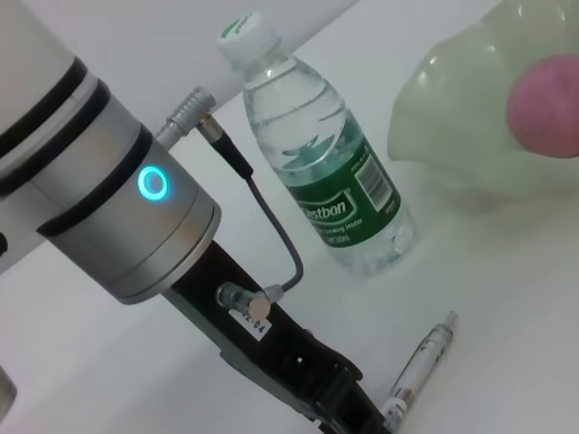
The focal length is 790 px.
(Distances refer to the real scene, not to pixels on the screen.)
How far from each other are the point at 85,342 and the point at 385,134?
294 mm

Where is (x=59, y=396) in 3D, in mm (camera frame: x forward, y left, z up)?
(606, 170, -134)

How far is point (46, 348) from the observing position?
0.678m

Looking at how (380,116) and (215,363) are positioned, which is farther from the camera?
(380,116)

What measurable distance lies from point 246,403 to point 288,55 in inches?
8.22

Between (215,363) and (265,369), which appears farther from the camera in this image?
(215,363)

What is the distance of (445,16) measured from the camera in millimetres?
769

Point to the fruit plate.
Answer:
(450, 102)

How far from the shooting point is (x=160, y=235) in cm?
29.8

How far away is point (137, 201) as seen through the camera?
292 millimetres

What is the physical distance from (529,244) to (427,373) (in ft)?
0.333

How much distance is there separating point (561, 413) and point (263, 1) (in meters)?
0.653

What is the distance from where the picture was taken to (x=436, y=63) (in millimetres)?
575

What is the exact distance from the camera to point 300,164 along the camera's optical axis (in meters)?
0.469

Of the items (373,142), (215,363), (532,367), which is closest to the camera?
(532,367)

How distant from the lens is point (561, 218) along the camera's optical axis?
457mm

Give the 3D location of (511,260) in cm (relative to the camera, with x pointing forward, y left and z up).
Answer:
(45.2, -12.8, -2.5)

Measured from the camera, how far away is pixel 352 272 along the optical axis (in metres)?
0.521
